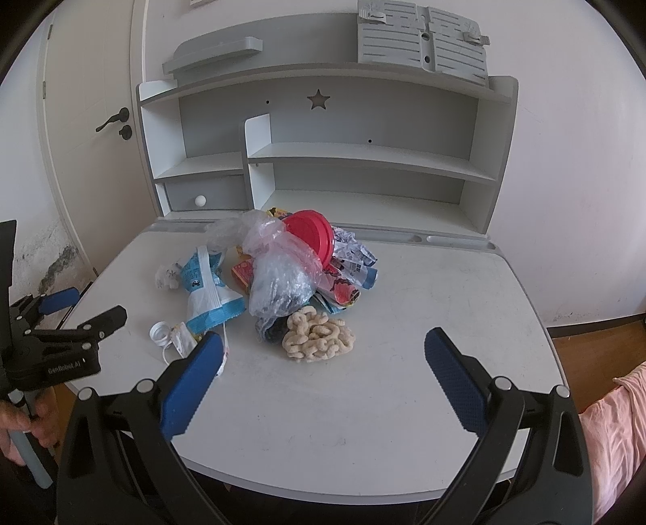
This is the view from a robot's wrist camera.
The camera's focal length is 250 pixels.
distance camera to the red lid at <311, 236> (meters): 0.294
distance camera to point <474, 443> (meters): 0.161
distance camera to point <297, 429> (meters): 0.190
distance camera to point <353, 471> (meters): 0.158
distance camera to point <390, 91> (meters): 0.426
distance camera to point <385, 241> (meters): 0.425
